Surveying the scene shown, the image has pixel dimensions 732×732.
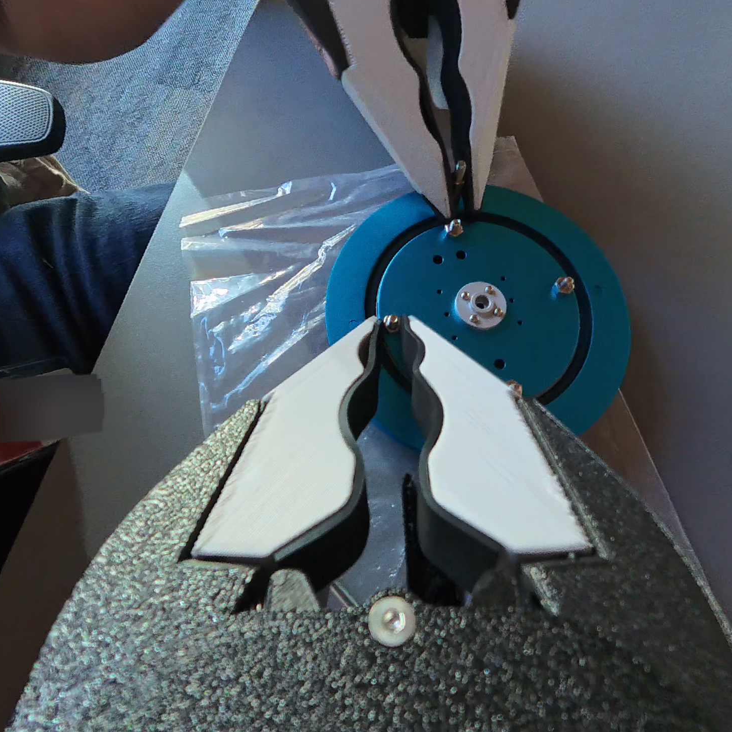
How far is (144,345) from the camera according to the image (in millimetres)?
185

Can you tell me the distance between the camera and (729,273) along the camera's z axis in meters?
0.19

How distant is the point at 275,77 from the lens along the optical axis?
0.759 ft

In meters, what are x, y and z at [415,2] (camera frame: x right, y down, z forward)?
(0.021, -0.148, 0.162)

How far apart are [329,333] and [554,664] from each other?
128mm

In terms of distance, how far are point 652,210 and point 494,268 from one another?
112 millimetres

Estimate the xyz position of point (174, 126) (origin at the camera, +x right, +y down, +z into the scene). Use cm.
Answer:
(-52.8, -67.0, 117.4)

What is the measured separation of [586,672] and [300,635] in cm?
3.4

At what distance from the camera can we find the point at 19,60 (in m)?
1.26

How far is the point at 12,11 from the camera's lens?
0.27 meters

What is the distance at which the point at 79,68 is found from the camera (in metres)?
1.25

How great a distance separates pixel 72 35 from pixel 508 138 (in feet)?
0.94

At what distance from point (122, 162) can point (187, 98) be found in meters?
0.27

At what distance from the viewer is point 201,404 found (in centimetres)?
17.5

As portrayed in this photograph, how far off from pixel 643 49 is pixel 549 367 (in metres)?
0.23

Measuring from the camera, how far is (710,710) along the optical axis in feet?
0.14

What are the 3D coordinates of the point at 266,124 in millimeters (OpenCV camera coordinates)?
(-52, -130, 221)

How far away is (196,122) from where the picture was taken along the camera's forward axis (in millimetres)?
1179
